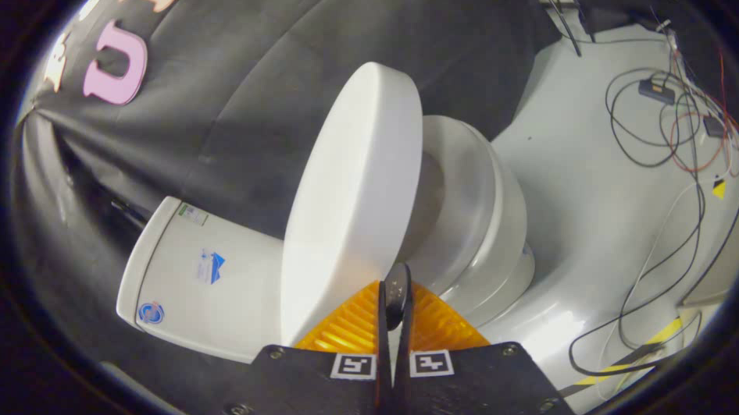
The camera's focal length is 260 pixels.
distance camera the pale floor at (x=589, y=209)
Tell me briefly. Around 42.0 cm.
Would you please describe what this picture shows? A gripper with orange fingers is at the raised lid of a small white toilet, with black sheeting behind it and loose cables on a pale surface to the right.
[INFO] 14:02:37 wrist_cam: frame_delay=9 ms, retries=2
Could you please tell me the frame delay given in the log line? The frame delay in the log line is 9 ms.
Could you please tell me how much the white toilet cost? I'm sorry, but the photo doesn't show what the toilet cost.
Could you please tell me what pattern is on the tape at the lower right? Yellow and black stripes
